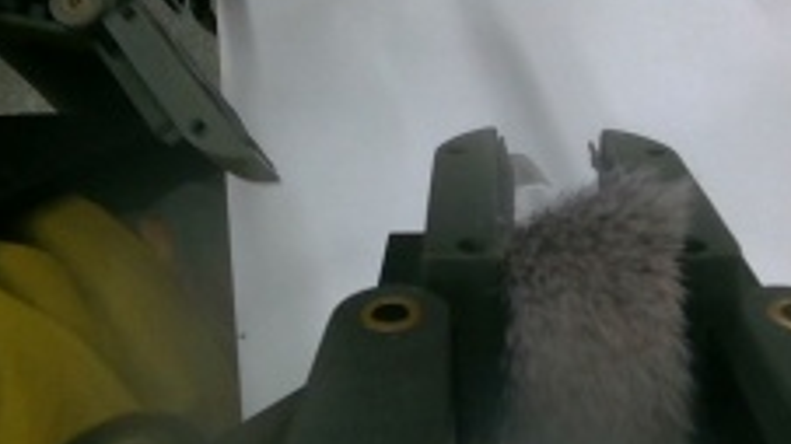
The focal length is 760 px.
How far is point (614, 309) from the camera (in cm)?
7.2
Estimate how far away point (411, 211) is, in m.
0.259
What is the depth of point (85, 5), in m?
0.145
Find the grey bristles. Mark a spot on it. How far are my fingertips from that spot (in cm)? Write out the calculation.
Where the fingertips would meet: pixel (542, 188), depth ≈ 11.2 cm
Grey bristles: pixel (600, 340), depth ≈ 7.1 cm
Ahead = object depth − fingertip depth = 7.1 − 11.2 = -4.1 cm
Right of the fingertips ≈ 0.2 cm
Down from the fingertips ≈ 1.2 cm
Distance = √(ahead² + right² + down²) = √((-4.1)² + 0.2² + 1.2²) = 4.3 cm
